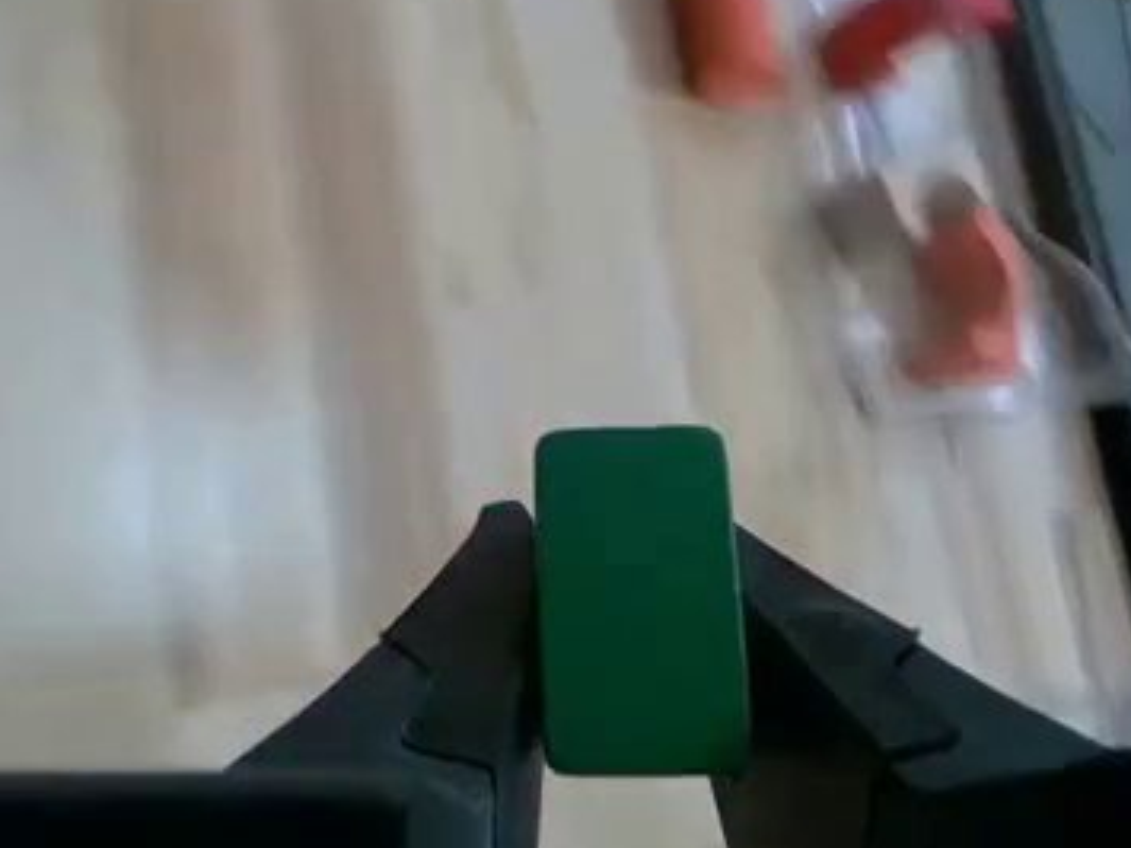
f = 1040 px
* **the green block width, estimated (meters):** 0.015
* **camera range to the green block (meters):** 0.079
